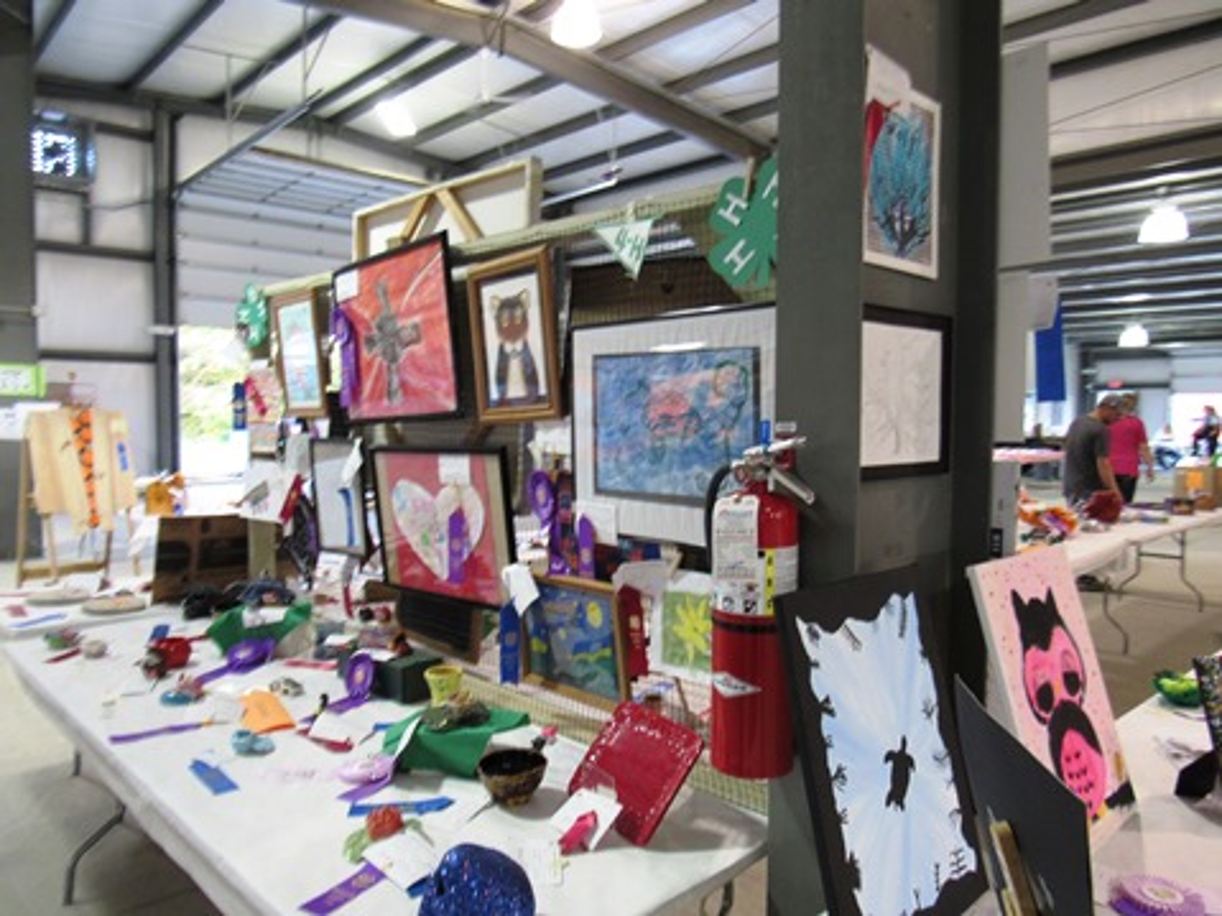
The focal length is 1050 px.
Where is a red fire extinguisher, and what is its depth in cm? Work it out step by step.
Location: (751, 608)
Edge pixels: (746, 776), (761, 445)
Size in pixels = √((761 − 746)² + (776 − 445)²) = 331 px
Actual size ≈ 54.8 cm
Depth = focal length × actual size / size in pixels = 1050 × 54.8 / 331 = 173.8 cm
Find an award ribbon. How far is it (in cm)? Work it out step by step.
Location: (243, 659)
Edge pixels: (197, 682), (274, 644)
Size in pixels = √((274 − 197)² + (682 − 644)²) = 86 px
Actual size ≈ 19.4 cm
Depth = focal length × actual size / size in pixels = 1050 × 19.4 / 86 = 236.9 cm
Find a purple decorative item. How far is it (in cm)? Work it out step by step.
Location: (345, 355)
Edge pixels: (338, 307), (350, 404)
Size in pixels = √((350 − 338)² + (404 − 307)²) = 98 px
Actual size ≈ 24.4 cm
Depth = focal length × actual size / size in pixels = 1050 × 24.4 / 98 = 261.4 cm
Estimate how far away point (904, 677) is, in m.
1.74
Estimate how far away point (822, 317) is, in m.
1.77
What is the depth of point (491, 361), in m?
2.29
